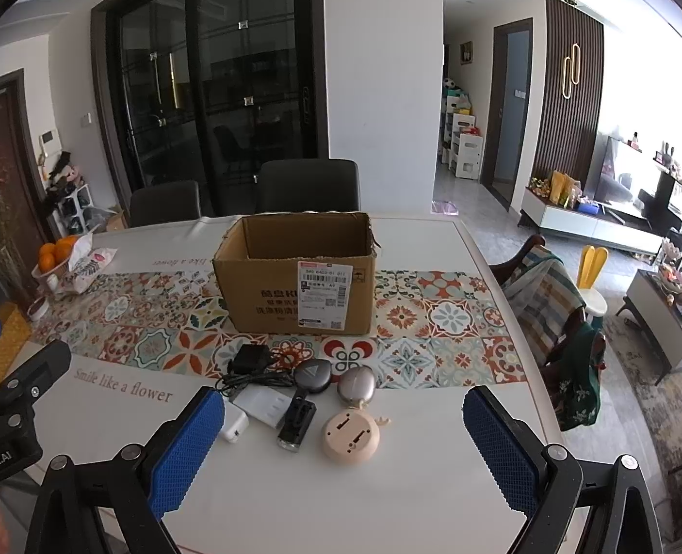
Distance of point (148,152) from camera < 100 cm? no
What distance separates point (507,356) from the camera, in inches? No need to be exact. approximately 17 in
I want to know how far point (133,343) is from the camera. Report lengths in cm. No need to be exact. approximately 48 cm
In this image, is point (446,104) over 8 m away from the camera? no
